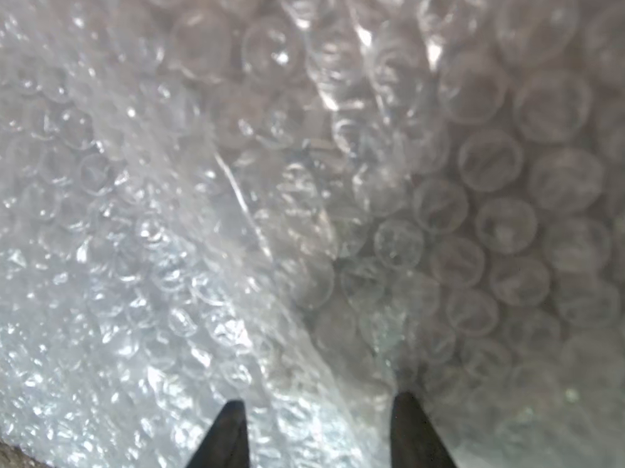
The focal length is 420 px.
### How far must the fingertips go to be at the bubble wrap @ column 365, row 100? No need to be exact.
0.07 m

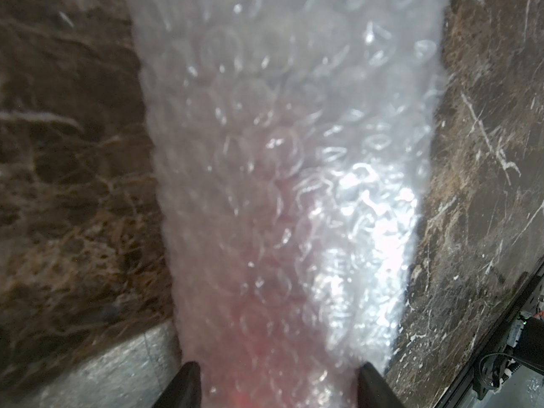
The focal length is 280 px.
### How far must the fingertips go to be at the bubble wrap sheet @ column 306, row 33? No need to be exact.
0.09 m

